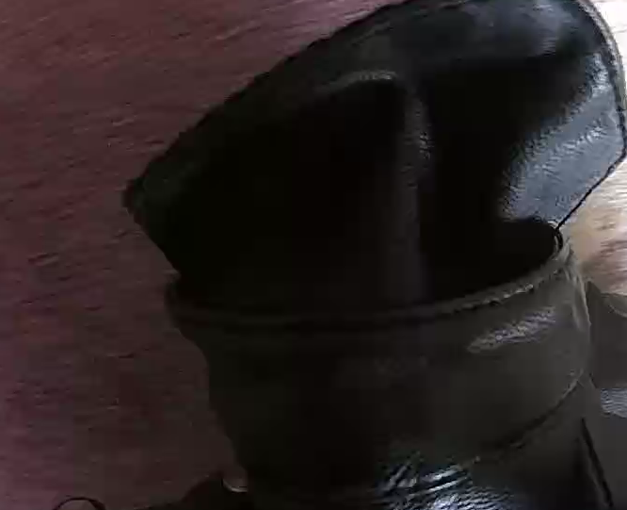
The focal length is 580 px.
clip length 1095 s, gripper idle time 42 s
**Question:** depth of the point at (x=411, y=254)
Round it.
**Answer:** 9 centimetres

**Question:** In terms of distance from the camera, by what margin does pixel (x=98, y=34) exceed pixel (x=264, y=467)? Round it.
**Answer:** 3 centimetres

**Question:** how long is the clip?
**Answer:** 1095 s

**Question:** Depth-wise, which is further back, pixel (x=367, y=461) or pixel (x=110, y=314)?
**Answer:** Pixel (x=110, y=314)

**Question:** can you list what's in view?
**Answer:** there's a shiny black leather-looking item with a wide opening and stitched edges, on a reddish-brown surface.

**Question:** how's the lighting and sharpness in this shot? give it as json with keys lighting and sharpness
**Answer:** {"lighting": "dim, with a brighter patch on the right", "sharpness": "a bit soft"}

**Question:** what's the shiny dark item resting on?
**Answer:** a reddish-brown surface

